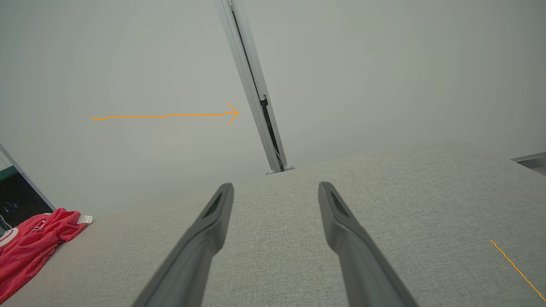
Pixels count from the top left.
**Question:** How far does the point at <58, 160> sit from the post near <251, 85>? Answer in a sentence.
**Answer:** Measured point to point, the post near <251, 85> and the point at <58, 160> are 0.818 meters apart.

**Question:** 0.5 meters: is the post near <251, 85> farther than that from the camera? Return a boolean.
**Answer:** True

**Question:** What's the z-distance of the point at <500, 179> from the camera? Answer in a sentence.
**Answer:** Along the camera's viewing axis, the point at <500, 179> is 0.285 meters out.

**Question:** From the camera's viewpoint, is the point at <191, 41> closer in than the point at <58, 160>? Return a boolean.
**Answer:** True

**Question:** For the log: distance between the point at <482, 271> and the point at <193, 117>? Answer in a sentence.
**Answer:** The estimated distance from the point at <193, 117> to the point at <482, 271> is 0.753 meters.

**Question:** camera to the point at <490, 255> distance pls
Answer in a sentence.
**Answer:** The point at <490, 255> appears at a camera distance of 0.198 meters.

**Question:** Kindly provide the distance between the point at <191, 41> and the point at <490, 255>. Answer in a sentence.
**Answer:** Taking depth into account, the point at <191, 41> and the point at <490, 255> are 0.774 meters apart.

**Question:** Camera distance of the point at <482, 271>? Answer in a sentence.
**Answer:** The camera is separated from the point at <482, 271> by 0.188 meters.

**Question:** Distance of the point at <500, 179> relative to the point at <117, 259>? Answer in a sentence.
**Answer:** The point at <117, 259> and the point at <500, 179> are 0.602 meters apart.

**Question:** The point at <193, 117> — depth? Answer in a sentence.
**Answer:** The camera is separated from the point at <193, 117> by 0.711 meters.

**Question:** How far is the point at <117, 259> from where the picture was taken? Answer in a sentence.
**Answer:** The point at <117, 259> lies at roughly 0.343 meters from the camera.

